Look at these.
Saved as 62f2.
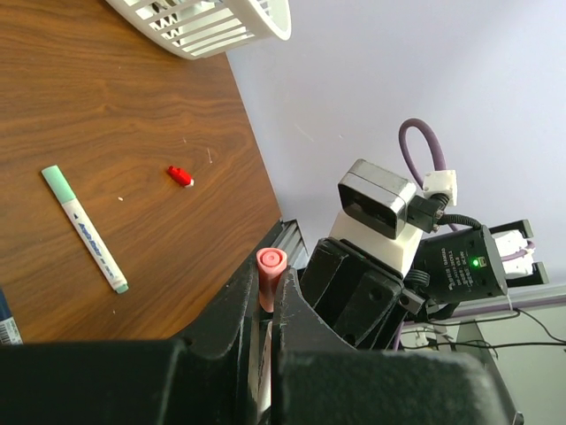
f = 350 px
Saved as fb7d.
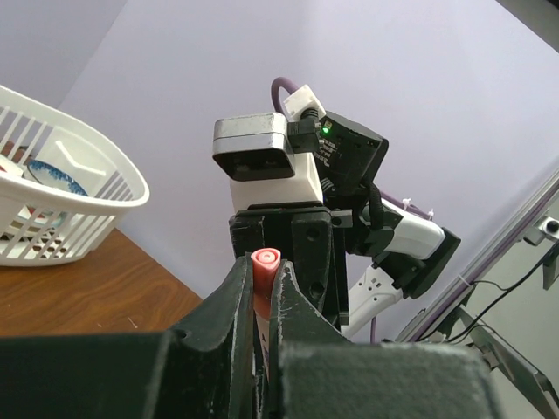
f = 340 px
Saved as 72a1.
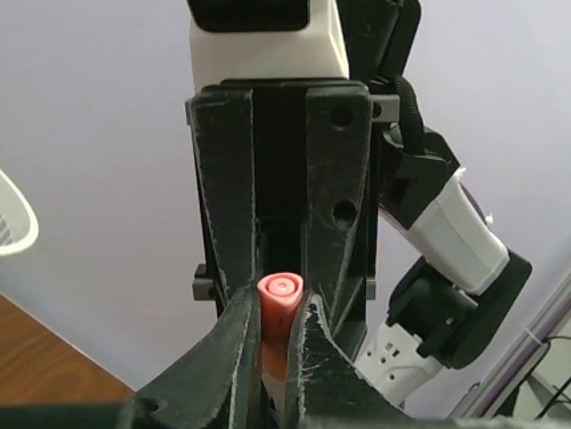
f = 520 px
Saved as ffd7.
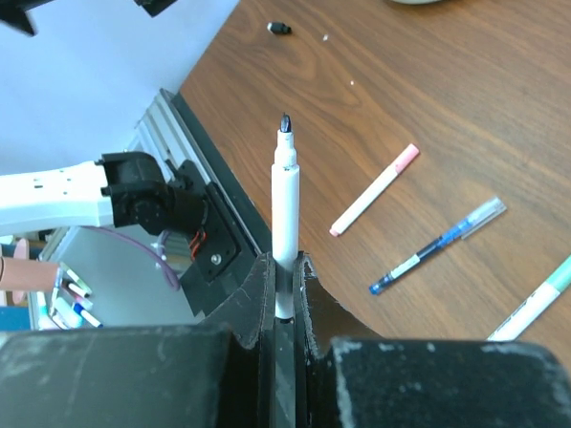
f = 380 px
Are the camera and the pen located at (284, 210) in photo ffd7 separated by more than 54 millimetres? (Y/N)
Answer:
Y
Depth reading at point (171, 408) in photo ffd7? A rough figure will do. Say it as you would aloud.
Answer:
thirty millimetres
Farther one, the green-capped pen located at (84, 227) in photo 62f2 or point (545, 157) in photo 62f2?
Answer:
point (545, 157) in photo 62f2
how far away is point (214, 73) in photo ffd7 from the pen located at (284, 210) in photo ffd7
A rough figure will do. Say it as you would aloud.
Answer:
five hundred fifty-seven millimetres
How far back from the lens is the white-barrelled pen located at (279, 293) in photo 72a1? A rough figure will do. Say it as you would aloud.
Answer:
one hundred thirty-four millimetres
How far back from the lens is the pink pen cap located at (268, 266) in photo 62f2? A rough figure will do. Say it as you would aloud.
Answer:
one hundred thirty-six millimetres
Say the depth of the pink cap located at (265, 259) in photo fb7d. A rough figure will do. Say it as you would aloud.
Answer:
one hundred thirty-four millimetres
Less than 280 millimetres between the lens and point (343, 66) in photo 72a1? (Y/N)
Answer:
Y
